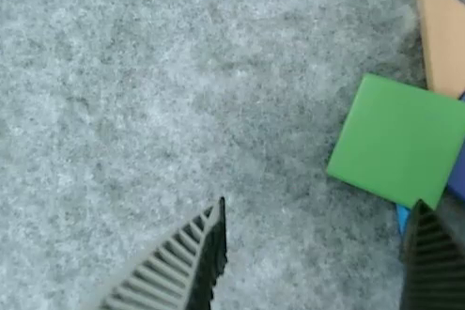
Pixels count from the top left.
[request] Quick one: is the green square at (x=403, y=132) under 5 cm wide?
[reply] yes
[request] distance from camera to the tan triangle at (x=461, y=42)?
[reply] 13.5 cm
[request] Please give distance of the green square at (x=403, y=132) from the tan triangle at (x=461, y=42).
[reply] 3.5 cm
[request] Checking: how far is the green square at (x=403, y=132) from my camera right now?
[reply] 13.0 cm
